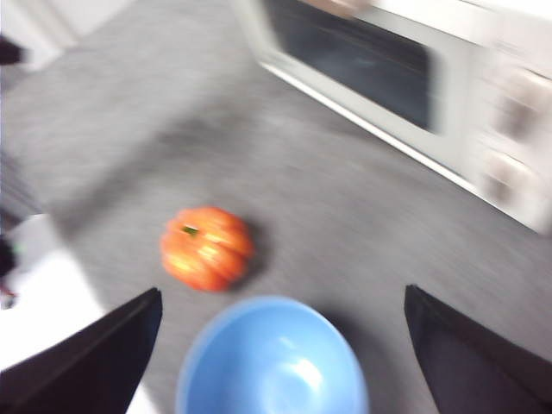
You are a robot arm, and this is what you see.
### If the arm jogs its gripper a bit to the right in the camera image, does that move it toward or away from the pumpkin?
Away from

### To nudge the pumpkin with the gripper, which way should the gripper head, right or left, from the camera's view?
Left

